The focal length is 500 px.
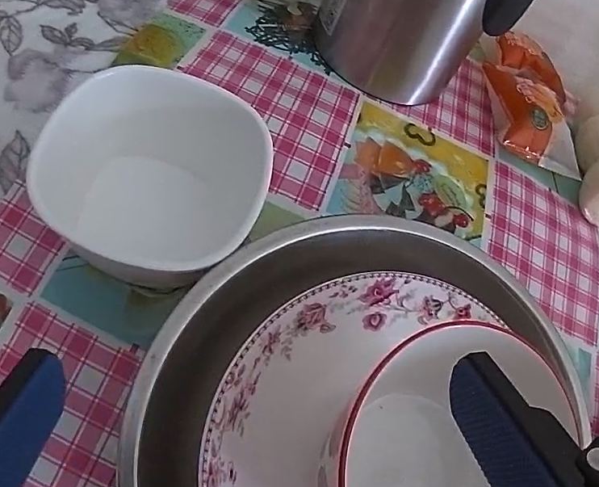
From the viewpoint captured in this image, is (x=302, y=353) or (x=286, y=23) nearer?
(x=302, y=353)

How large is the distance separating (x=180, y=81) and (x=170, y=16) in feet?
0.476

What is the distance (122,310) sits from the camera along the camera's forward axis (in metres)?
0.241

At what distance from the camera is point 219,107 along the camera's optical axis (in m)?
0.248

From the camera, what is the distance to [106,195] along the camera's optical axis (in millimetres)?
263

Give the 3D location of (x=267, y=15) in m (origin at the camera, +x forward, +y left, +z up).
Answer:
(0.381, 0.024, 0.189)

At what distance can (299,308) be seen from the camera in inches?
8.22

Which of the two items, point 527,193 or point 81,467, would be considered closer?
point 81,467

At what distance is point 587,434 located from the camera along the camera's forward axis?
8.72 inches

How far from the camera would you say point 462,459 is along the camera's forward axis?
232 mm

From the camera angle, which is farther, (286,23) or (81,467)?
(286,23)

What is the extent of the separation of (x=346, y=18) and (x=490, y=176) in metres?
0.164

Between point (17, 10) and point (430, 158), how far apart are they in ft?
1.117

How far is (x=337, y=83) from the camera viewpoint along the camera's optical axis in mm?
369

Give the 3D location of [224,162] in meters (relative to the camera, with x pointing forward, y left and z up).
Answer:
(0.266, 0.041, 0.044)

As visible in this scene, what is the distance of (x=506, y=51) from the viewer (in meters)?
0.398

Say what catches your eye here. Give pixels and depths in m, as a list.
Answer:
- square white bowl [157,170]: 0.280 m

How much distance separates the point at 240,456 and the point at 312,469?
0.034m
